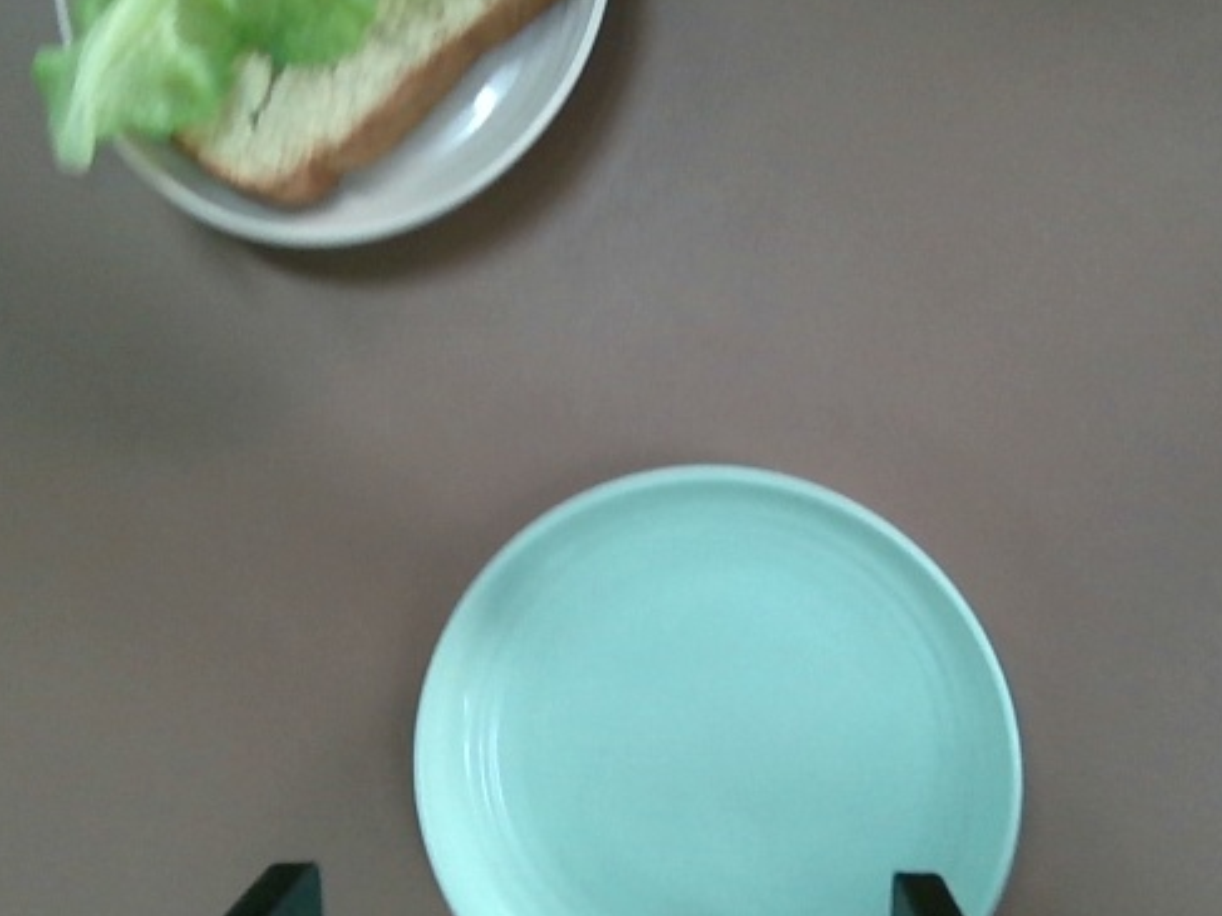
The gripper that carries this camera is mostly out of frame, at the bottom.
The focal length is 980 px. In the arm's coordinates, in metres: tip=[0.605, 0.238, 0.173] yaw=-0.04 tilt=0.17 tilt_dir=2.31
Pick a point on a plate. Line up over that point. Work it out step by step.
Plate: at (713, 703)
Spot straight below the gripper: (703, 712)
Gap right in the image ~ 0.004 m
Gap up in the image ~ 0.003 m
Image right, in the arm's axes = (cos(yaw), sin(yaw)) = (cos(-0.04), sin(-0.04)) = (0.999, -0.040)
Image up, in the arm's axes = (-sin(yaw), cos(yaw)) = (0.040, 0.999)
Move = gap right * image right + gap up * image up = 0.004 * (0.999, -0.040) + 0.003 * (0.040, 0.999) = (0.004, 0.003) m
Target = tip + move = (0.605, 0.238) + (0.004, 0.003) = (0.609, 0.241) m
Length of the move = sqrt(0.004**2 + 0.003**2) = 0.005 m
Lined up before moving (within 0.02 m)? 0.005 < 0.02, so yes
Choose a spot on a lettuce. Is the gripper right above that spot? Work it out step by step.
Lettuce: at (174, 6)
Spot straight below the gripper: (703, 712)
Gap right in the image ~ -0.165 m
Gap up in the image ~ 0.236 m
Image right, in the arm's axes = (cos(yaw), sin(yaw)) = (cos(-0.04), sin(-0.04)) = (0.999, -0.040)
Image up, in the arm's axes = (-sin(yaw), cos(yaw)) = (0.040, 0.999)
Move = gap right * image right + gap up * image up = -0.165 * (0.999, -0.040) + 0.236 * (0.040, 0.999) = (-0.155, 0.242) m
Target = tip + move = (0.605, 0.238) + (-0.155, 0.242) = (0.450, 0.480) m
Length of the move = sqrt((-0.155)**2 + 0.242**2) = 0.287 m
Lined up (within 0.02 m)? 0.287 >= 0.02, so no
